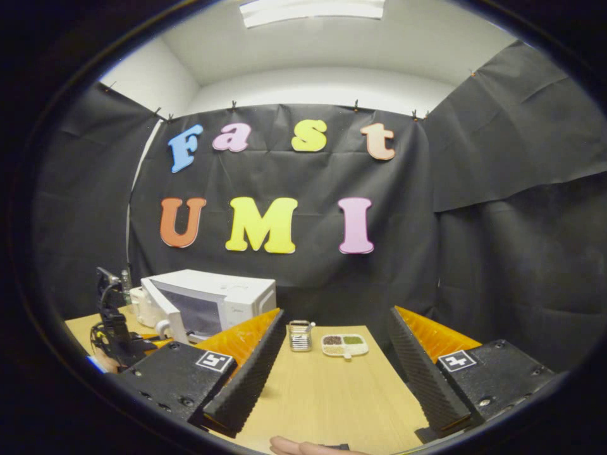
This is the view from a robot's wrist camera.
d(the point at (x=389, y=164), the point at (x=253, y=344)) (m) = 1.094
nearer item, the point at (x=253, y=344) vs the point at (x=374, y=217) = point at (x=253, y=344)
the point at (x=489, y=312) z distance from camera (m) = 0.432
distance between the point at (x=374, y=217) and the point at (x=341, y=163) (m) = 0.368
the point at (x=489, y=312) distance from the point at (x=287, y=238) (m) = 0.962
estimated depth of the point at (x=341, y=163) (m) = 1.000
